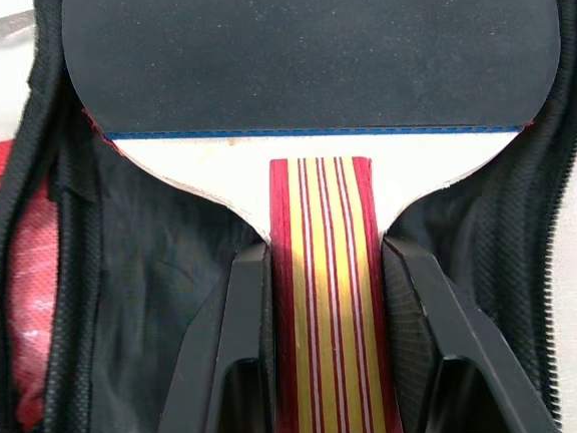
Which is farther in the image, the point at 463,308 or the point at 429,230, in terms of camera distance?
the point at 429,230

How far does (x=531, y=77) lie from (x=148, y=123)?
4.24 inches

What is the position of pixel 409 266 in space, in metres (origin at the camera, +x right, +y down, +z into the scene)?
(0.022, 0.009, 0.075)

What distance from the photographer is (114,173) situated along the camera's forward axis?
12.6 centimetres

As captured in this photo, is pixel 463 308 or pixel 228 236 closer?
pixel 463 308

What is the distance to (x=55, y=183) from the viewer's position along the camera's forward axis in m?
0.12

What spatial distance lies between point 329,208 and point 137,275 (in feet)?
0.19

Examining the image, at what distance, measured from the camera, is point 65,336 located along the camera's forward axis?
10.3cm

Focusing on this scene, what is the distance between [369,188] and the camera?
97 mm

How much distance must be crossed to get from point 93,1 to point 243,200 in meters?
0.07

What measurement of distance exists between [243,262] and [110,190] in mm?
68

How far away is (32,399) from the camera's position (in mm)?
101

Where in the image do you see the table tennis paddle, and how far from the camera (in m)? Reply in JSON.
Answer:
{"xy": [310, 42], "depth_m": 0.111}

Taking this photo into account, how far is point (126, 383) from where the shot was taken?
0.10 meters

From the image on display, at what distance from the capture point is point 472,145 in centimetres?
10.6

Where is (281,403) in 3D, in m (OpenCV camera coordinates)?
(-0.002, 0.037, 0.078)

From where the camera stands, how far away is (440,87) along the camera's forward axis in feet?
0.36
